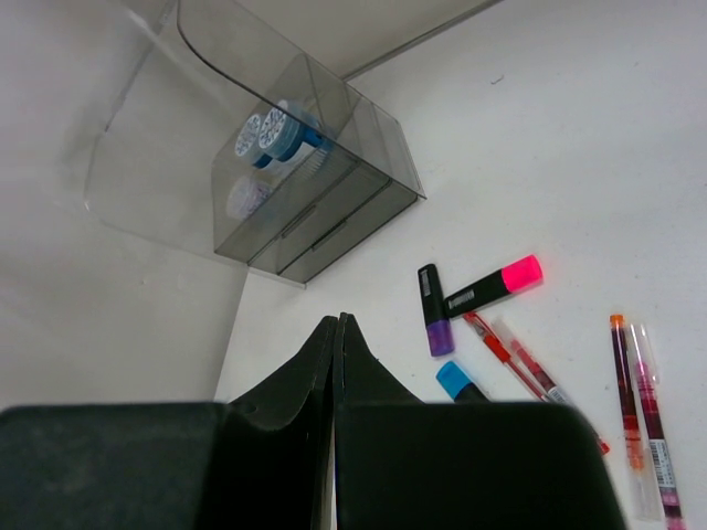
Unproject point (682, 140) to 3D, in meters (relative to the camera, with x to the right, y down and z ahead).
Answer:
(0.264, -0.103, 0.349)

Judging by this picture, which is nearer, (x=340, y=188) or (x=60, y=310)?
(x=340, y=188)

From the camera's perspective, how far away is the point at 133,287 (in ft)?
2.447

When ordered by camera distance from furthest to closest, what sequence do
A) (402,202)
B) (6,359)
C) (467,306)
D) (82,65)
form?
(82,65) → (6,359) → (402,202) → (467,306)

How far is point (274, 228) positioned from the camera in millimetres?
559

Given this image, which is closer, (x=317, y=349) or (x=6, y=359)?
(x=317, y=349)

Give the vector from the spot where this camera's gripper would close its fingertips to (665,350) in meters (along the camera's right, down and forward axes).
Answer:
(0.231, 0.041, 0.165)

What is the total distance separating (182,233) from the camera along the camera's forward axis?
2.570 feet

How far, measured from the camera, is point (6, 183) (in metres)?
0.635

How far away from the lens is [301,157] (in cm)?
51.0

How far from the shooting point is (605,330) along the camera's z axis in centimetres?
34.8

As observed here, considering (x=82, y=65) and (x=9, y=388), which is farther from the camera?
(x=82, y=65)

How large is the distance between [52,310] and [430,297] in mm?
581

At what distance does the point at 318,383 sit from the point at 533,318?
353 millimetres

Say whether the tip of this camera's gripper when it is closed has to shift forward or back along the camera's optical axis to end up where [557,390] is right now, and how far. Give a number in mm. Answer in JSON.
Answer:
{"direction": "forward", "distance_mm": 207}

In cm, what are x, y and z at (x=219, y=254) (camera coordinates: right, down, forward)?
(-18.6, -1.9, 59.5)

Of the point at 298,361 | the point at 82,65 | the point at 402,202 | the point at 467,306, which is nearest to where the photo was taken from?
the point at 298,361

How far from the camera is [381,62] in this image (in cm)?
72.9

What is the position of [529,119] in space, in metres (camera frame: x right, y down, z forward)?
(0.187, -0.160, 0.467)

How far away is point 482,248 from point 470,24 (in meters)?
0.339

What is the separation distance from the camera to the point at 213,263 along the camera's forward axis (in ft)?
2.778

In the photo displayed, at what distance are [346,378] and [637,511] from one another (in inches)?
12.57

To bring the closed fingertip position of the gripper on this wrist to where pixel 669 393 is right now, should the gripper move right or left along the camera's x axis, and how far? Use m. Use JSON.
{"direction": "right", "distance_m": 0.228}

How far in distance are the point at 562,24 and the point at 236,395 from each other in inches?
27.69

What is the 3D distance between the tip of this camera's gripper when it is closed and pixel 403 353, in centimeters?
36.2

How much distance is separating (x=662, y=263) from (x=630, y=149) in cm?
10.9

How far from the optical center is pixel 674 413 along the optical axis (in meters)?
0.300
